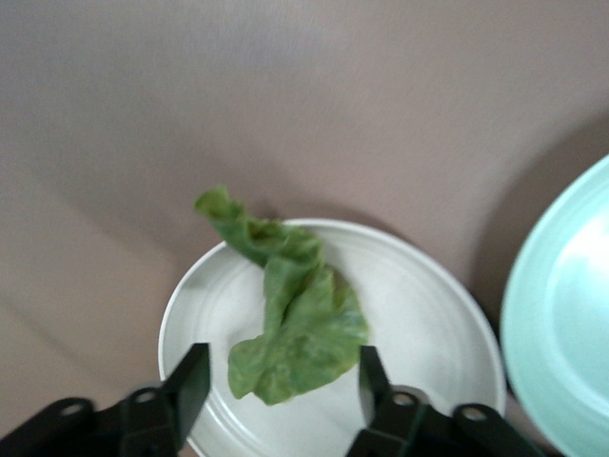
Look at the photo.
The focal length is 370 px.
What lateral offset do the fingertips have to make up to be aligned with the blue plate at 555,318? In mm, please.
133 mm to the right
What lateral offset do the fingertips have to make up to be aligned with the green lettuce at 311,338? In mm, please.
12 mm to the right
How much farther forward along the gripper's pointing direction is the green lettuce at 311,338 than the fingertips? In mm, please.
25 mm
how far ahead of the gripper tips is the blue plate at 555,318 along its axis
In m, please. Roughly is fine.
0.02 m
